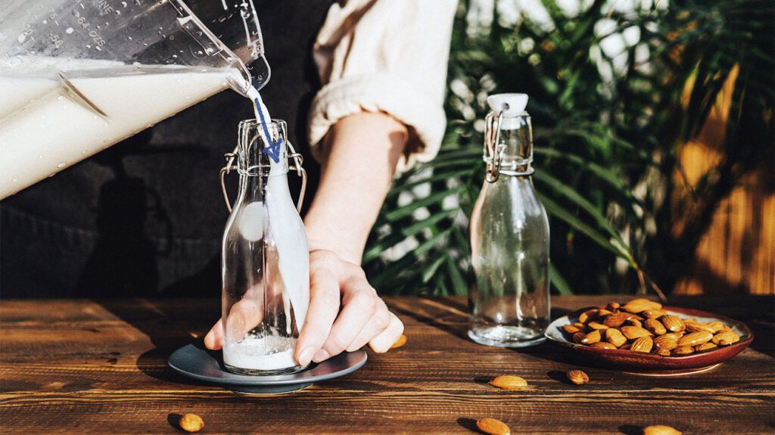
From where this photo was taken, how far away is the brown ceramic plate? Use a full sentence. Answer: The distance between the lens and the brown ceramic plate is 87.7 cm.
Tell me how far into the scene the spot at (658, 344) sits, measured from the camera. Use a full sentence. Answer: The spot at (658, 344) has a depth from the camera of 90.2 cm.
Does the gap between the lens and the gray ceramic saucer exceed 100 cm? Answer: no
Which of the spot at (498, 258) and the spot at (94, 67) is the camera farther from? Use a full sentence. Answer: Given the spot at (498, 258) and the spot at (94, 67), the farther one from the lens is the spot at (498, 258).
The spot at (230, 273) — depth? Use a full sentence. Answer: From where the picture was taken, the spot at (230, 273) is about 88.7 cm away.
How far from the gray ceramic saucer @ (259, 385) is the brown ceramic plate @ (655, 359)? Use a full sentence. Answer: distance from the brown ceramic plate @ (655, 359) to the gray ceramic saucer @ (259, 385) is roughly 31.0 cm
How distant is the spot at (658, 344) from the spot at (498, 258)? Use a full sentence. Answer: Measured point to point, the spot at (498, 258) and the spot at (658, 344) are 17.2 cm apart.
